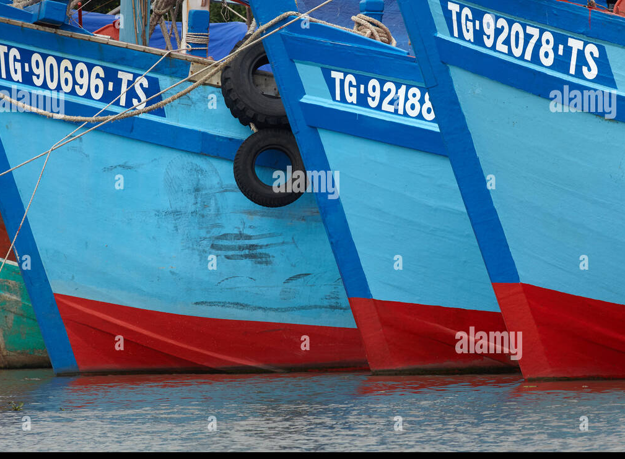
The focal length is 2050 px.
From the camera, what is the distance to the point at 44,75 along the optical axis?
17857mm

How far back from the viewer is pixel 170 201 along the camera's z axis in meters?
18.1

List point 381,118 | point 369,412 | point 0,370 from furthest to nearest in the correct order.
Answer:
1. point 0,370
2. point 381,118
3. point 369,412

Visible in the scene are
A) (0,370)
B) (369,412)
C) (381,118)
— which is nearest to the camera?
(369,412)

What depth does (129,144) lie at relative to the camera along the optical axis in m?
17.9

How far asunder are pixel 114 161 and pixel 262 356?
2.22 m

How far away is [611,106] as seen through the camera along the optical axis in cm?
1387

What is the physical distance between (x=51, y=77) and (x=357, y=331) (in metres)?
3.64

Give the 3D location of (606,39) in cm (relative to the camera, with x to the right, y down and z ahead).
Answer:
(199, -129, 1389)

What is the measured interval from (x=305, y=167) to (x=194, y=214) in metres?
1.32

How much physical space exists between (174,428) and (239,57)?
6255 millimetres

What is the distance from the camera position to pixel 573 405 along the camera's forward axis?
12.6 m

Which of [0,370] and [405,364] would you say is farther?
[0,370]

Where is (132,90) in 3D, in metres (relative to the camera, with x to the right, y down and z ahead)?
(-1.56, -1.21, 17.86)

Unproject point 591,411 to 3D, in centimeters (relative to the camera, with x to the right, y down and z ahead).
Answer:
(166, 108, 1221)

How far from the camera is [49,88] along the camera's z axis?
58.7 ft

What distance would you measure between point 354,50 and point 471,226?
172 cm

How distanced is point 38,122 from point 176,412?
5251 millimetres

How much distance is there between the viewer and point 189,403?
46.4 ft

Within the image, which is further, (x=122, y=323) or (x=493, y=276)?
(x=122, y=323)

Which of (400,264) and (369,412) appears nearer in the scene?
(369,412)

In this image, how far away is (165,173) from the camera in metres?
18.0

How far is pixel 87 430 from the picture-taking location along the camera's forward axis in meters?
11.9
